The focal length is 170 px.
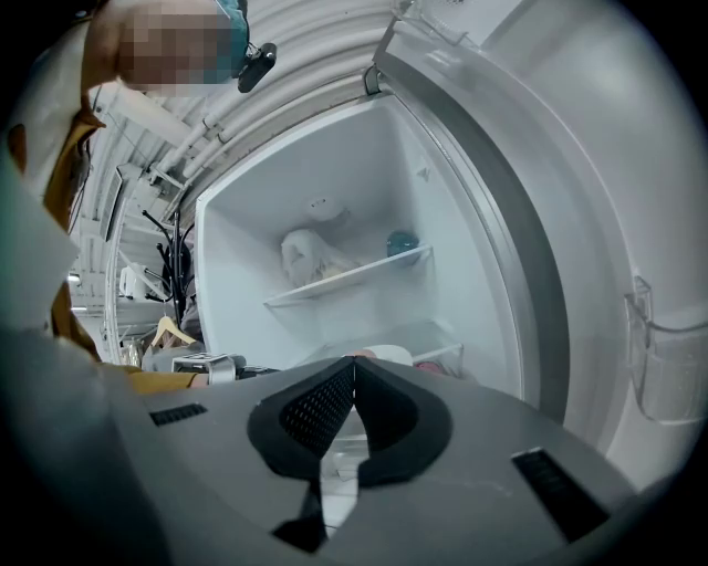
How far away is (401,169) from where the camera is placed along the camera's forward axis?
1.010 ft

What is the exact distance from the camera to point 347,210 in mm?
477

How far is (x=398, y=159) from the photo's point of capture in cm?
29.2

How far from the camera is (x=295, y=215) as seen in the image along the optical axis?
0.424m

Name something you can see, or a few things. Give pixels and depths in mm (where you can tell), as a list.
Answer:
- plate [389, 356]
- open door [653, 331]
- white bag [311, 257]: 487 mm

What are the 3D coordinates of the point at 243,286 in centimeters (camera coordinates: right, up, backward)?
(-25.2, -1.6, -34.0)

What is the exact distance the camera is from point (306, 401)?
2.52 inches

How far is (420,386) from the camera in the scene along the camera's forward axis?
68mm

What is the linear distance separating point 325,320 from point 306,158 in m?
0.534

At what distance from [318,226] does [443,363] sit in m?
0.536

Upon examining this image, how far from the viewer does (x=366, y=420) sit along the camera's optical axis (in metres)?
0.089

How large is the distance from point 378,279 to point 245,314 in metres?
0.437

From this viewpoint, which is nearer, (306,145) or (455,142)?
(455,142)

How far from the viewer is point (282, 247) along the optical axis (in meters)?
0.451

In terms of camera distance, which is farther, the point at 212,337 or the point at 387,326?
the point at 387,326

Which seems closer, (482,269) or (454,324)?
(482,269)

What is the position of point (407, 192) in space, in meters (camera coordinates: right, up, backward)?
(0.112, 0.187, -0.330)

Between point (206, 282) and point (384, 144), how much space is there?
430 millimetres
